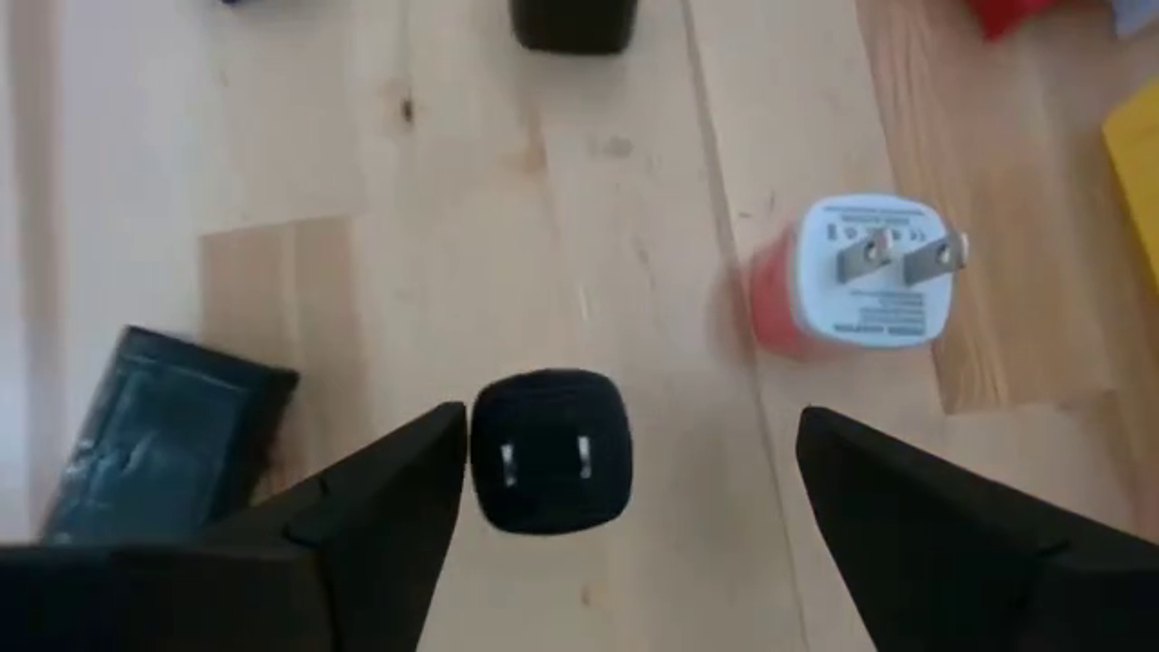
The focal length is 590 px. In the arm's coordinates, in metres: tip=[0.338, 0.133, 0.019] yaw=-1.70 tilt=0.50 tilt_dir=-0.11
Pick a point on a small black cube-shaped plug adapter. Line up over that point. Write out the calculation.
Small black cube-shaped plug adapter: pixel (551, 451)
Spot straight below the gripper: (638, 429)
Offset right in the picture ≈ -0.016 m
Offset up in the picture ≈ -0.004 m
Picture right, in the arm's axes = (cos(yaw), sin(yaw)) = (cos(-1.70), sin(-1.70)) = (-0.129, -0.992)
Picture up, in the arm's axes = (-sin(yaw), cos(yaw)) = (0.992, -0.129)
Move = offset right * picture right + offset up * picture up = -0.016 * (-0.129, -0.992) + (-0.004) * (0.992, -0.129) = (-0.002, 0.016) m
New position = tip + move = (0.338, 0.133) + (-0.002, 0.016) = (0.336, 0.149) m
Length of the move = sqrt((-0.002)^2 + 0.016^2) = 0.016 m
Lined up to begin with (within 0.02 m)? 0.016 < 0.02, so yes
